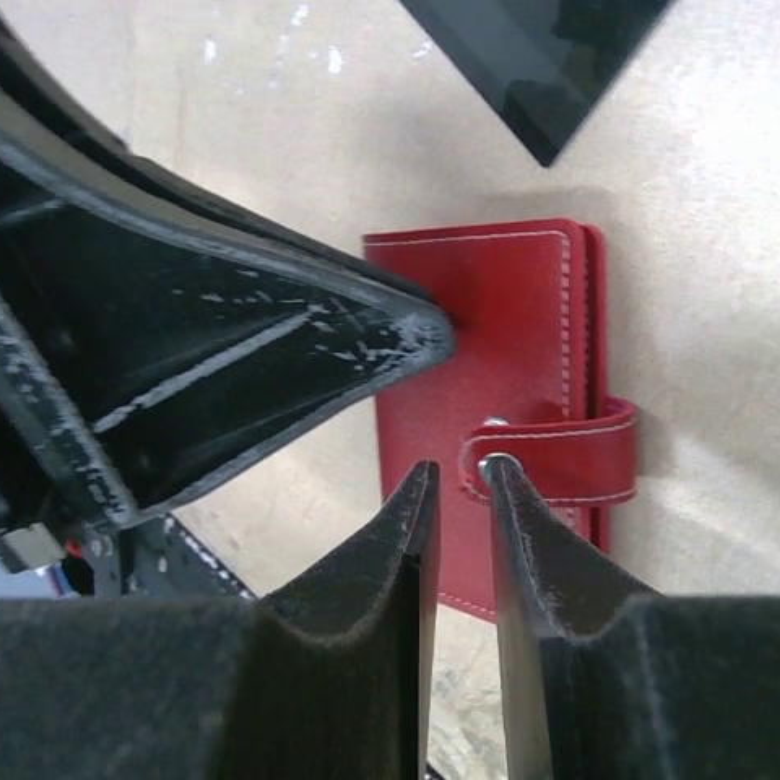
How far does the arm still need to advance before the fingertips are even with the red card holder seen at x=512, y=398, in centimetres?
2.7 cm forward.
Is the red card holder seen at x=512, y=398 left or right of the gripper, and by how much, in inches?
My estimate is 0.5 in right.
